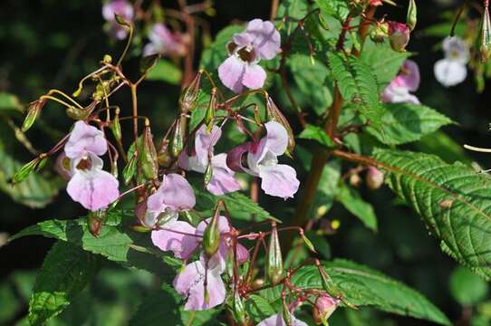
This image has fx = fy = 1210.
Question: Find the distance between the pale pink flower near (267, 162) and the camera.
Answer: approx. 19.1 inches

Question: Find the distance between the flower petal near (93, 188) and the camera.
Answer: approx. 18.2 inches

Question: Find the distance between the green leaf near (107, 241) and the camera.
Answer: approx. 18.8 inches

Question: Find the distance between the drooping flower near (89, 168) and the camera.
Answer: approx. 18.6 inches

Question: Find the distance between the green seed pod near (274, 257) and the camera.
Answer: approx. 17.5 inches

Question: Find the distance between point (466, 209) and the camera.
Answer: approx. 20.4 inches

